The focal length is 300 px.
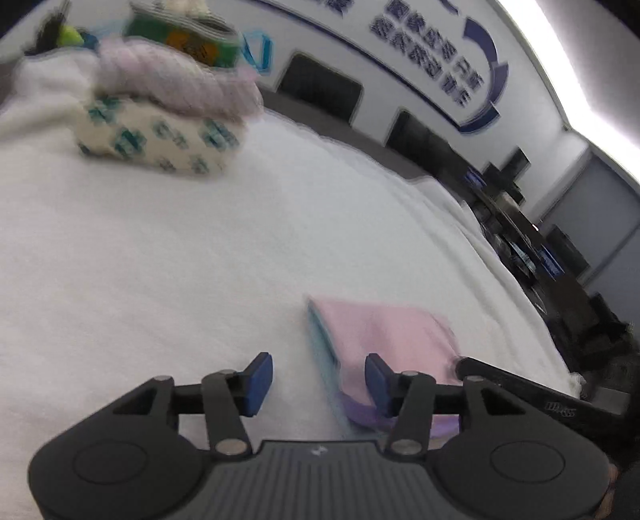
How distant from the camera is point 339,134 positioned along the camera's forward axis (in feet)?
2.460

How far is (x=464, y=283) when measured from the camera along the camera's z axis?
1.527 ft

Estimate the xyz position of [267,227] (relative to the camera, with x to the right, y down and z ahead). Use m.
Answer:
(-0.049, -0.056, 0.265)

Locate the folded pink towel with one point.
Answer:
(383, 332)

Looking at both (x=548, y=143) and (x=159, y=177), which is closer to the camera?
(x=159, y=177)

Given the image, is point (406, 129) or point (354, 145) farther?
point (406, 129)

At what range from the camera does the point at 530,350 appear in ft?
1.513

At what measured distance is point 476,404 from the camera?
2.83 inches

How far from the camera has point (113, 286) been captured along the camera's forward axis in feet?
0.474

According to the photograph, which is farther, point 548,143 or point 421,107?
point 548,143

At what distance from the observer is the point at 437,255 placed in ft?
1.569

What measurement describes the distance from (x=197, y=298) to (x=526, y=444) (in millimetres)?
179

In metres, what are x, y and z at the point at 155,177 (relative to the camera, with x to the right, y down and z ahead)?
(-0.149, -0.102, 0.226)

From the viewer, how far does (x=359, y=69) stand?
2115 millimetres

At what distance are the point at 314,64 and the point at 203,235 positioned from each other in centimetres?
162.3

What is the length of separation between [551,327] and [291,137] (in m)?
0.854

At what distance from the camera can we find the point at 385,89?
7.569ft

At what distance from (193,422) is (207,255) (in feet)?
0.398
